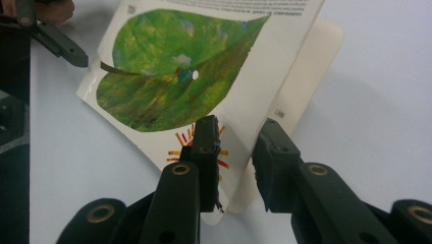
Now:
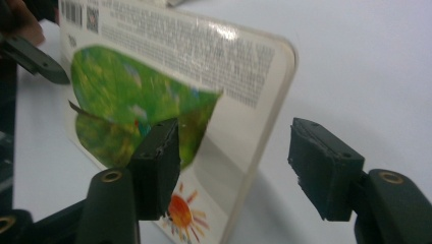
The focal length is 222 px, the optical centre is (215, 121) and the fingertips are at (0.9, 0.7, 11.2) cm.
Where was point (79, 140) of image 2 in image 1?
[98, 100]
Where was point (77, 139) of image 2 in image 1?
[95, 100]
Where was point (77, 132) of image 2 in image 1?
[98, 92]
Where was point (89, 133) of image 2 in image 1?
[115, 91]
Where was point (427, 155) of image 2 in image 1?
out of view
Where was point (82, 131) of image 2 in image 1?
[105, 90]
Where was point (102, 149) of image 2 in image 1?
[126, 106]
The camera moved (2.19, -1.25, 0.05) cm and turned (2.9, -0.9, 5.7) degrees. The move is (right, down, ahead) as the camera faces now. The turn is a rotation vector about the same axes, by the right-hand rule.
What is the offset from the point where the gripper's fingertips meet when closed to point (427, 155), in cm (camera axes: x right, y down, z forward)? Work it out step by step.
Same point in image 1: out of view, so can't triangulate
Estimated depth ≈ 13.6 cm
Right of the camera = (x − centre x) × depth / focal length = (427 − 215) × 13.6 / 222 = 13.0 cm
Down from the camera = (y − centre y) × depth / focal length = (155 − 121) × 13.6 / 222 = 2.1 cm
Offset = (right, down, depth) − fingertips = (13.0, 2.1, 13.6) − (0.9, 0.7, 11.2) = (12.1, 1.4, 2.4) cm
Between the fingers? no
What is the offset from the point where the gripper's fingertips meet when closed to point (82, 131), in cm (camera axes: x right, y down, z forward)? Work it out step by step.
Same point in image 1: (105, 90)
Lens distortion: small
Corrected for the turn = (105, 90) rotated by (-2.9, 0.9, -5.7) degrees = (108, 112)
Parallax in x = 108 − 82 = 26 px
Pixels from centre = 108 − 215 = -107 px
Depth = (focal length × move right − pixels from centre × move ahead) / parallax = (222 × 2.19 − (-107) × 0.05) / 26 = (486.18 − (-5.35)) / 26 = 491.53 / 26 = 18.9 cm
Right of the camera ≈ -11.5 cm
Down from the camera ≈ 0.9 cm
Offset = (right, down, depth) − fingertips = (-11.5, 0.9, 18.9) − (0.9, 0.7, 11.2) = (-12.4, 0.2, 7.7) cm
Between the fingers? no
